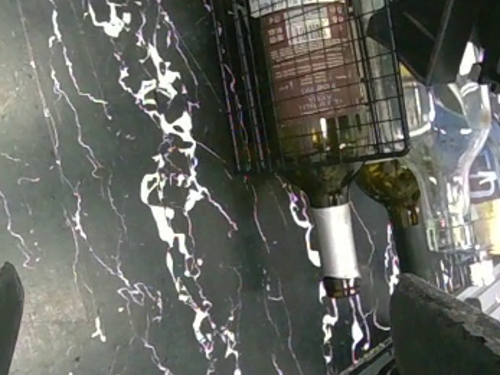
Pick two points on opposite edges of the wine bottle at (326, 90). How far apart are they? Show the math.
Actual size ≈ 6.5 cm
Endpoints: (270, 99), (363, 85)
Size in pixels = √((363 - 270)² + (99 - 85)²) = 94 px
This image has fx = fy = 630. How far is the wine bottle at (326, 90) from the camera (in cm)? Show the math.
Depth = focal length × actual size / size in pixels = 630 × 6.5 / 94 = 43.6 cm
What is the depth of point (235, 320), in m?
0.463
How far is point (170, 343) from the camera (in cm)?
42.2
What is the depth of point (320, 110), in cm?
43.0
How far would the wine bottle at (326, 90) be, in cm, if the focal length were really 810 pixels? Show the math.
Depth = focal length × actual size / size in pixels = 810 × 6.5 / 94 = 56.0 cm
